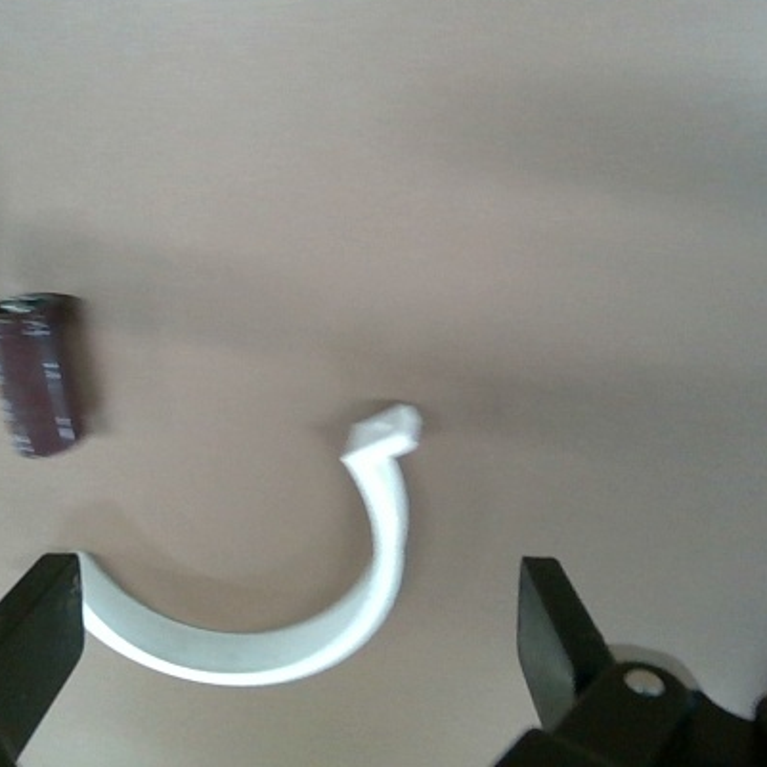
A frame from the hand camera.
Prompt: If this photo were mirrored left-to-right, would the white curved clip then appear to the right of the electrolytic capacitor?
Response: no

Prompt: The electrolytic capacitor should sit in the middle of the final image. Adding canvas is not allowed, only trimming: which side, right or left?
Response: right

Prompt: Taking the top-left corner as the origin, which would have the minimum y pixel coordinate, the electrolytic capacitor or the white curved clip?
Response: the electrolytic capacitor

